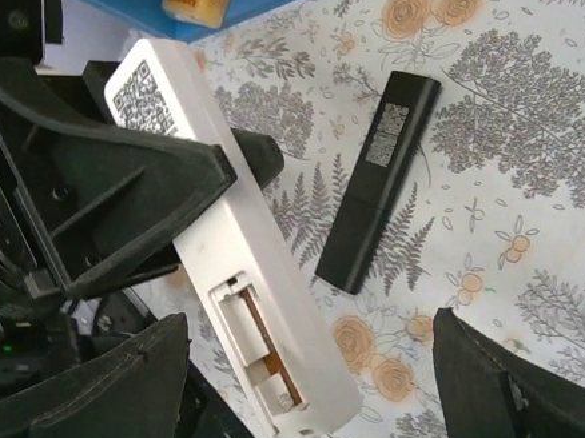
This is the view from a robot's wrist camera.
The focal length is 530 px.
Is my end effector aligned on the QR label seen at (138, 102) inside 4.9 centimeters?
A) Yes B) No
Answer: B) No
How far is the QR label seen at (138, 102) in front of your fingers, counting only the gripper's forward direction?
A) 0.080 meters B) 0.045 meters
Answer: A) 0.080 meters
